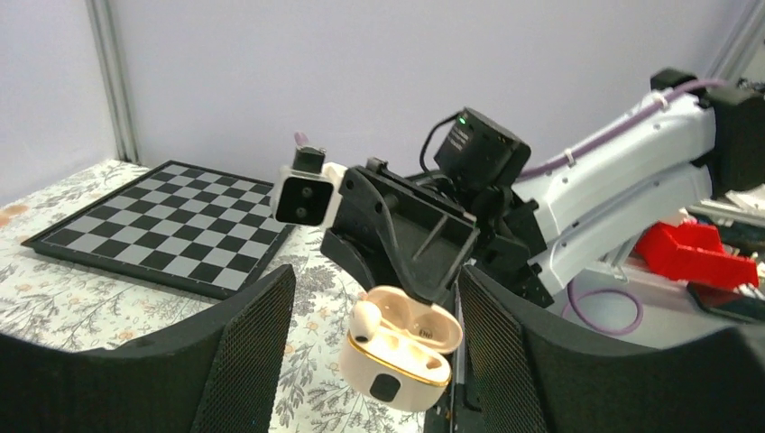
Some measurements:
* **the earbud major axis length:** 2 centimetres
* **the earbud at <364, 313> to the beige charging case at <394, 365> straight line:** 3 centimetres
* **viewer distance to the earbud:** 17 centimetres
